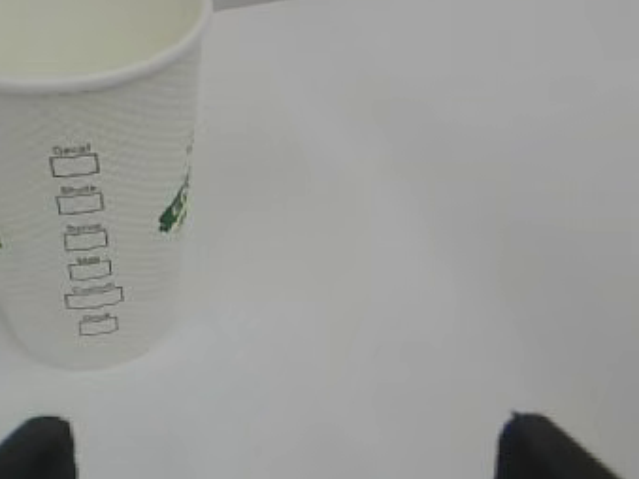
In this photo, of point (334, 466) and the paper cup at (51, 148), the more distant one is point (334, 466).
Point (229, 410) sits 0.295 metres from the camera.
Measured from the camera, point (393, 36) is 0.493 metres away.
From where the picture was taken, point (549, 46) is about 0.491 metres away.
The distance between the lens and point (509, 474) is 0.112 metres.
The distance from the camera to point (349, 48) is 0.482 metres.
